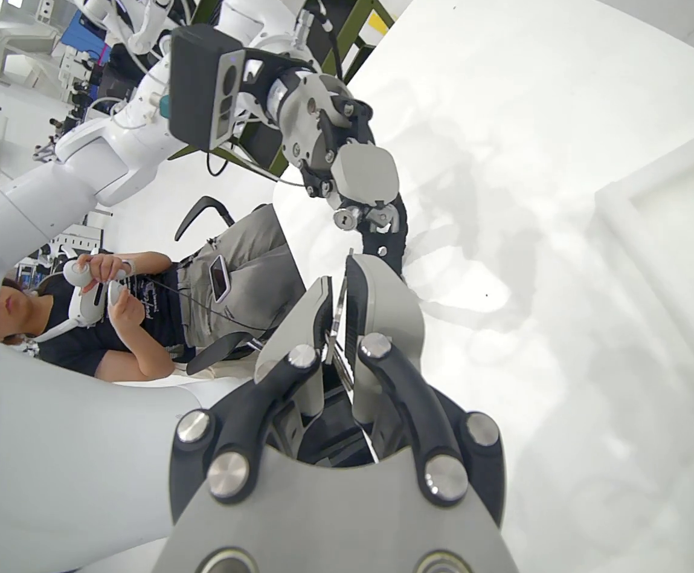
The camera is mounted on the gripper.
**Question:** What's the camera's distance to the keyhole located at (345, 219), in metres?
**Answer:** Approx. 0.211 metres.

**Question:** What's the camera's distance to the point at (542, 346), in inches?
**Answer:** Approx. 12.3 inches.

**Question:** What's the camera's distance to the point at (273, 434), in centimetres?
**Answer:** Approx. 7.3 centimetres.

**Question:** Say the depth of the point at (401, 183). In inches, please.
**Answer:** Approx. 18.1 inches.

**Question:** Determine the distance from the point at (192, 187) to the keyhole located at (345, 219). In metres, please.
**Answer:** Approx. 2.950 metres.

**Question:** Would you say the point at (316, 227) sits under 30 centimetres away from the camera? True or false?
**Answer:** False.

